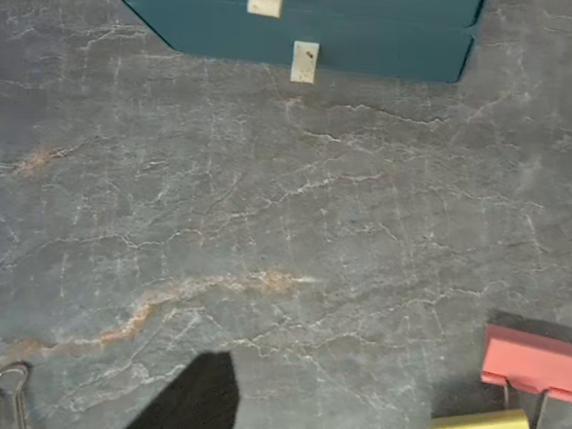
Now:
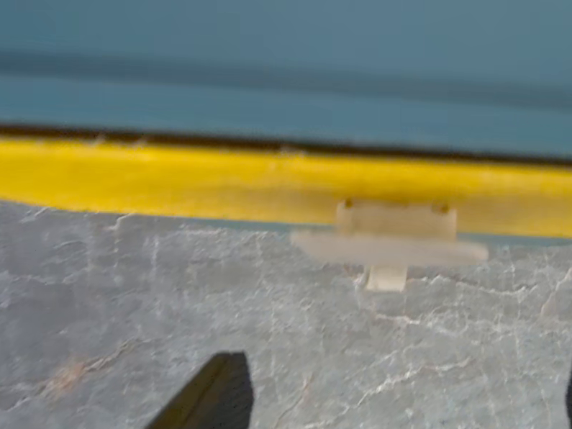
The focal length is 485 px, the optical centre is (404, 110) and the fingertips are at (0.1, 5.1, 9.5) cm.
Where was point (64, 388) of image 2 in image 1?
[32, 169]
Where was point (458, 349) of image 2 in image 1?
[373, 164]
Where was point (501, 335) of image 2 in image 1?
[413, 156]
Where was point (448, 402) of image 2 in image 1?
[359, 206]
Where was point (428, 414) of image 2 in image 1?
[340, 214]
